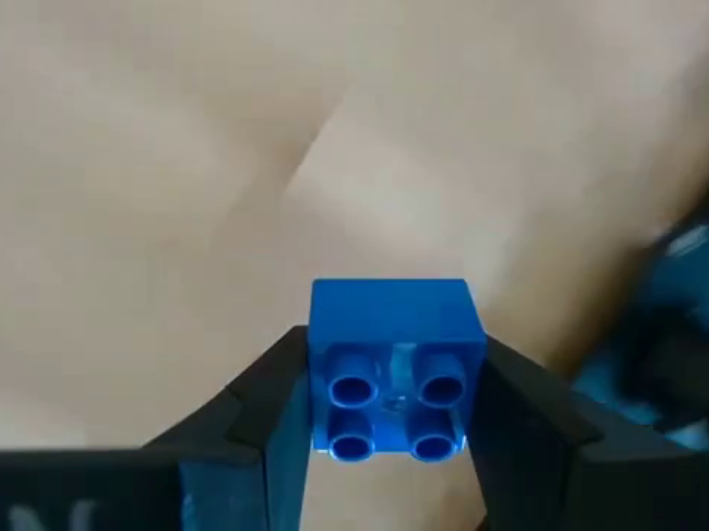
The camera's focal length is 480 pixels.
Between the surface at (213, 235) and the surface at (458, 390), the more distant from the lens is the surface at (213, 235).
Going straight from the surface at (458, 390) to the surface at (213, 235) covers 14.7 cm.
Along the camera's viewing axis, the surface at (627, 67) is 22.8 cm out.
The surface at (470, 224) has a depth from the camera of 23.0 cm.
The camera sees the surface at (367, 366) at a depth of 8.6 cm.
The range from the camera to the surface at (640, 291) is 23.4 cm.
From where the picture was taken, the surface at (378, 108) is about 20.7 cm away.
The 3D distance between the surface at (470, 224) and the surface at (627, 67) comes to 10.6 cm.
